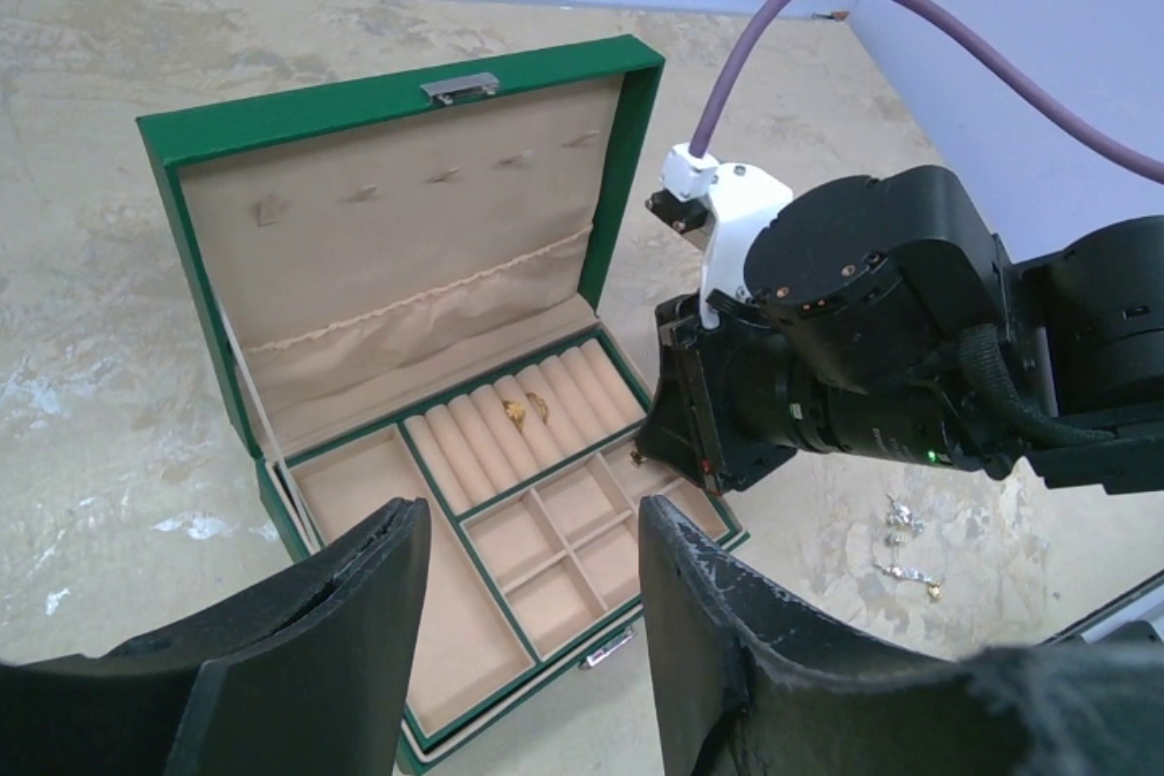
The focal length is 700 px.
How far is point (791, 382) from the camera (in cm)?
29.8
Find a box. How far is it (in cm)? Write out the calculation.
Pixel: (393, 206)
Edges: (397, 74), (508, 709)
Size in the image = sqrt((508 - 397)^2 + (709 - 74)^2) = 645 px
True size: about 28.7 cm
Depth = focal length * true size / size in the image = 700 * 28.7 / 645 = 31.1 cm
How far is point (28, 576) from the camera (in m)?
0.342
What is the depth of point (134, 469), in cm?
37.9
